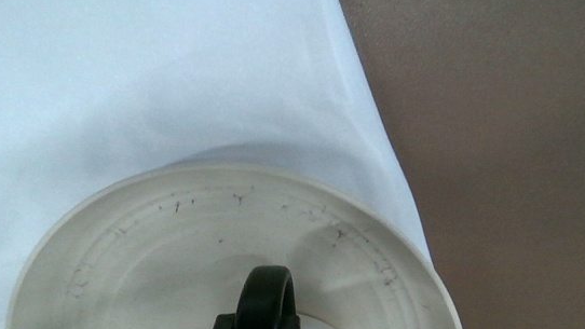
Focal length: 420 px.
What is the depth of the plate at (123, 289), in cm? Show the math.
Real size ~ 21.0 cm
Opposite edges: (16, 291), (443, 286)
Apparent size = sqrt((443 - 16)**2 + (291 - 286)**2) = 427 px
Distance from the camera = focal length * real size / apparent size = 420 * 21.0 / 427 = 20.7 cm
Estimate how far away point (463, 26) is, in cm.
19.1
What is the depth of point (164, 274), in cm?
21.9
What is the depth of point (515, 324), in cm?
22.9
